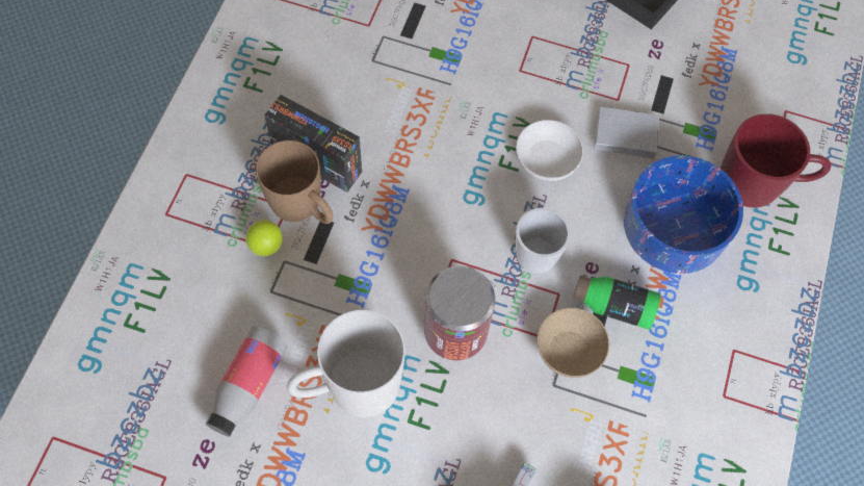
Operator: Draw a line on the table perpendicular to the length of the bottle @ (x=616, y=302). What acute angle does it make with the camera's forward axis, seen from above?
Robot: Approximately 18°
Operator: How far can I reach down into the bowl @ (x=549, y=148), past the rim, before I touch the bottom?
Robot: Approximately 0.021 m
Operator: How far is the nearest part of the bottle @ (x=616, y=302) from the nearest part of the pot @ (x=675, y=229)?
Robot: Approximately 0.041 m
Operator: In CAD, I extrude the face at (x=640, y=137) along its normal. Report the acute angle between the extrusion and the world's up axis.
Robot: Approximately 0°
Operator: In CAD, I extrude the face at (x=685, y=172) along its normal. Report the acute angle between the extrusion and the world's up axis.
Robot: Approximately 88°
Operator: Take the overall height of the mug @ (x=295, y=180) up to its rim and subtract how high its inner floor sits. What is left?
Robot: Approximately 0.077 m
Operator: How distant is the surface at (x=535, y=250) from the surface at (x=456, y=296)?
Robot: Approximately 0.179 m
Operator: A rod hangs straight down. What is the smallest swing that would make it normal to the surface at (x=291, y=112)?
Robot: Approximately 0°
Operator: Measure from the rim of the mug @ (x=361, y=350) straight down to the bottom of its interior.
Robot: Approximately 0.108 m
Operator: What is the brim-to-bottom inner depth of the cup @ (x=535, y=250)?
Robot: Approximately 0.062 m
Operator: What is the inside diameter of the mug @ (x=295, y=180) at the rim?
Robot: Approximately 0.070 m
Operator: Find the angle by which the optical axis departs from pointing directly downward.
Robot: Approximately 24°
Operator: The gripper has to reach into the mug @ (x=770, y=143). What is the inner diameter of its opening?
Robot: Approximately 0.082 m
